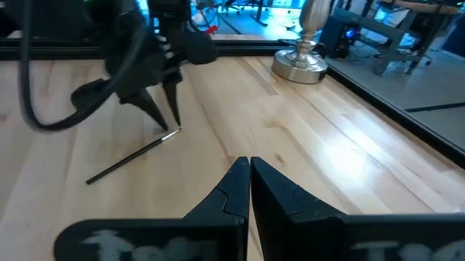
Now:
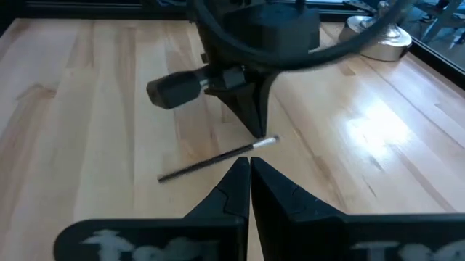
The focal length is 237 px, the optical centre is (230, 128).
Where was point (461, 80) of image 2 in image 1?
[366, 95]
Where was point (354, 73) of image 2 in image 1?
[277, 93]
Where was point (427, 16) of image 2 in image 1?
[379, 52]
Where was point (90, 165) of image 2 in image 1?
[27, 171]
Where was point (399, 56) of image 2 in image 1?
[318, 79]
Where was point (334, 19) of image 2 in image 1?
[269, 54]
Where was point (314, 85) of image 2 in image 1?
[240, 103]
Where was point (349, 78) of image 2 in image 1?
[272, 97]
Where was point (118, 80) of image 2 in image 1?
[66, 106]
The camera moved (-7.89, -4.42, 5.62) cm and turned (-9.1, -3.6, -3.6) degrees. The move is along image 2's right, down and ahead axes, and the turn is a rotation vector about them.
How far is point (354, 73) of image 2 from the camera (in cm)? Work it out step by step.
Match in image 1: (277, 93)
Lens distortion: small
Corrected for the turn = (277, 93) rotated by (9.1, 3.6, 3.6) degrees = (298, 56)
Shift in x = 298 - 354 = -56 px
Pixels from centre = 298 - 230 = 68 px
Depth = (focal length × move right - pixels from centre × move ahead) / shift = (237 × (-7.89) - 68 × 5.62) / (-56) = (-1869.93 - 382.16) / (-56) = -2252.09 / (-56) = 40.2 cm
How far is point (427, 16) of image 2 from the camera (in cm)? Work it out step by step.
Match in image 1: (379, 52)
Lens distortion: small
Corrected for the turn = (379, 52) rotated by (9.1, 3.6, 3.6) degrees = (418, 15)
Shift in x = 418 - 427 = -9 px, too small to triangulate
Estimated depth ≈ 278.4 cm
